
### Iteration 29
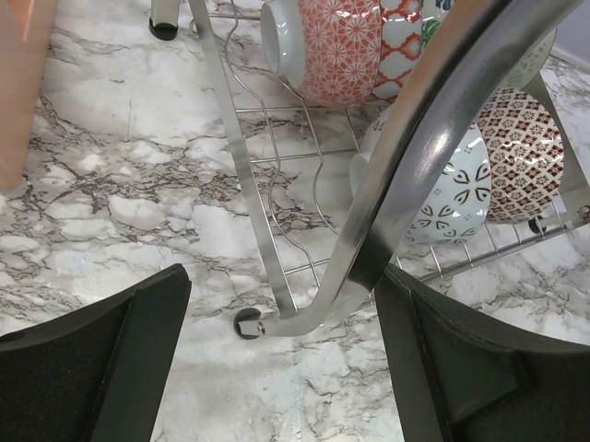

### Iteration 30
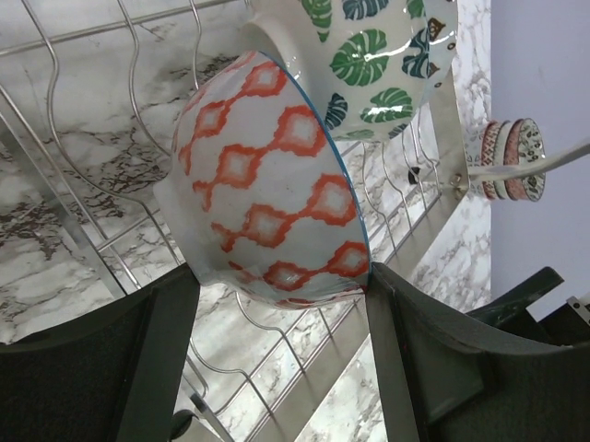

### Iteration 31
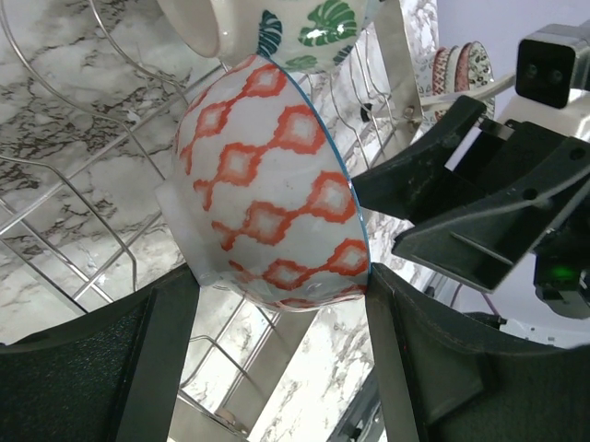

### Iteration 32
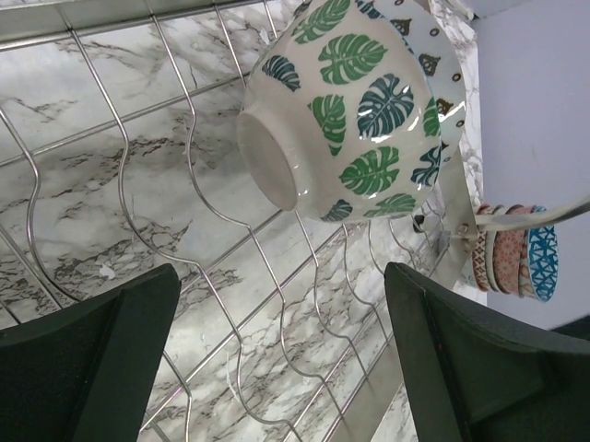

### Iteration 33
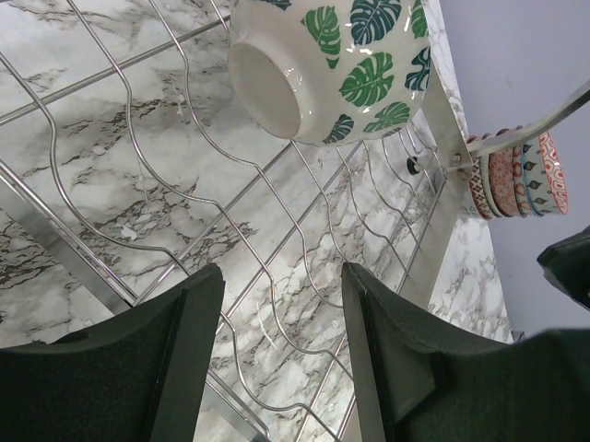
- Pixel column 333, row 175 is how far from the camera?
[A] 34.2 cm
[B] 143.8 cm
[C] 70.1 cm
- A
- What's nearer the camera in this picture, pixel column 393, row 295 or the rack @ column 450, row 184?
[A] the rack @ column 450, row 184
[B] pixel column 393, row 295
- B
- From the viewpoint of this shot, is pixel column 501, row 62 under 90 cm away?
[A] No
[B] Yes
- B
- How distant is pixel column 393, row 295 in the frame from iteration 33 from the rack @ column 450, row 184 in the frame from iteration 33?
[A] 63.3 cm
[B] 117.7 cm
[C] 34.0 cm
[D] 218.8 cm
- C
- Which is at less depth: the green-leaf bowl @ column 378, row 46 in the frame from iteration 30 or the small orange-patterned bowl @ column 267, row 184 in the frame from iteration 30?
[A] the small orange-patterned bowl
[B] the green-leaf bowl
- A
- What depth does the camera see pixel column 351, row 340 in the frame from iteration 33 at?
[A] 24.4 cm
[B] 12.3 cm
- B
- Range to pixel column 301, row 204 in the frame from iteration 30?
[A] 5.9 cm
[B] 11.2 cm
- B
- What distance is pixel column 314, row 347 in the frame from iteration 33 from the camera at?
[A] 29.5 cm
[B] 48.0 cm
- A
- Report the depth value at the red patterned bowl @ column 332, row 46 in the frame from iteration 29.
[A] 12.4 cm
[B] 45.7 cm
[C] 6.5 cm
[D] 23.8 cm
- D
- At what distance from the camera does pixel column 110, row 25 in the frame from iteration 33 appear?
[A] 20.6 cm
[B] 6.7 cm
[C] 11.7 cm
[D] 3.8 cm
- A
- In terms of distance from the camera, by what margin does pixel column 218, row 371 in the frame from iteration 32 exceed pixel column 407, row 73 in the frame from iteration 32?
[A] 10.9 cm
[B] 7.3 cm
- A
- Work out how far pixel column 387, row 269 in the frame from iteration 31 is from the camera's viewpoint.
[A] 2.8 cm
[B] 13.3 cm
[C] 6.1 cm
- B
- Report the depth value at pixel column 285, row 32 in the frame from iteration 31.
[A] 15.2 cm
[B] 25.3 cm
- A
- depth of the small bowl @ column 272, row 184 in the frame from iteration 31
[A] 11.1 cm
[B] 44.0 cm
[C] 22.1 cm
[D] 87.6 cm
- A
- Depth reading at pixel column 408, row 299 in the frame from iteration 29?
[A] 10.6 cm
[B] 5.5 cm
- A
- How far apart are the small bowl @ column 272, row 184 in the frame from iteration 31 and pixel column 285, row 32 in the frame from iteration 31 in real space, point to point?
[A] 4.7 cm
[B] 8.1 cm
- B
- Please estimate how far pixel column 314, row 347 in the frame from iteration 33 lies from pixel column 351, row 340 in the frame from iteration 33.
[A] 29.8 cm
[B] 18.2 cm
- B
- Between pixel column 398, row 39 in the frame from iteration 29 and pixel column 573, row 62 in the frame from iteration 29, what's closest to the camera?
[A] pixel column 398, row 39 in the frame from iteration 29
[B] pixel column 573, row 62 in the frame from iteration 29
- A
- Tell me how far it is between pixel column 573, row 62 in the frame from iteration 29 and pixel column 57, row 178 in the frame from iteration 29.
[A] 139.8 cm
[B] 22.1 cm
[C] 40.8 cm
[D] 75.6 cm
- D
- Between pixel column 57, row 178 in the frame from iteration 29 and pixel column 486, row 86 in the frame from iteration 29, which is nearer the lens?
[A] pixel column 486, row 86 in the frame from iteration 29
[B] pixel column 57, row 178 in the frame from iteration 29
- A
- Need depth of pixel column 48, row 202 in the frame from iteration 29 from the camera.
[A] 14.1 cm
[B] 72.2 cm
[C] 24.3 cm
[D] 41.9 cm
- C
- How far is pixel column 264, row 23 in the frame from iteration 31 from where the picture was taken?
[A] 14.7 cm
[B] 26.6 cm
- A
